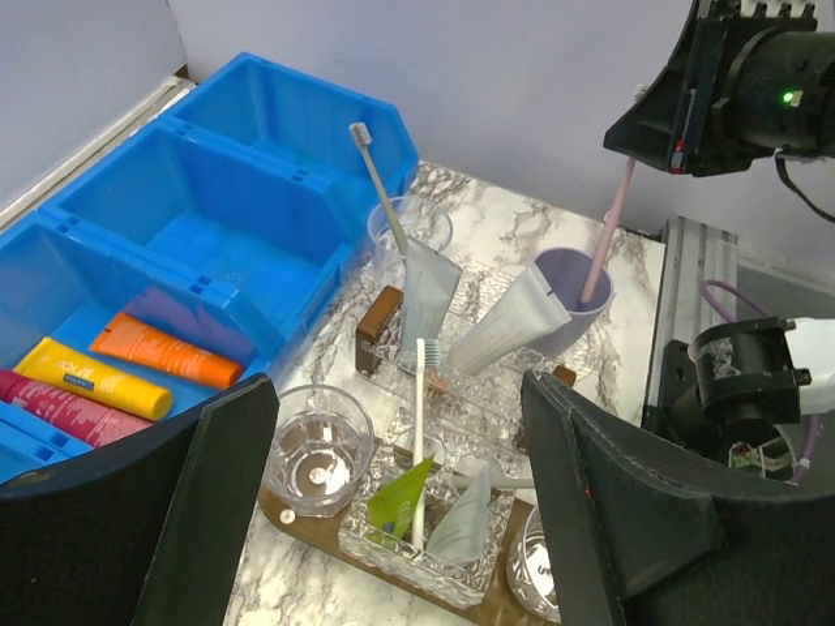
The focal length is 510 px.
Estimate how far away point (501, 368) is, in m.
0.511
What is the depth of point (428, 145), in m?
0.729
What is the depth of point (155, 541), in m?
0.082
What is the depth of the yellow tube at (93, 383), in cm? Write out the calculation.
Real size ≈ 3.2 cm
Edges: (88, 399), (101, 363)
Size in the image = sqrt((101 - 88)^2 + (399 - 363)^2) = 38 px
Distance from the camera = focal length * real size / size in the image = 510 * 3.2 / 38 = 42.9 cm
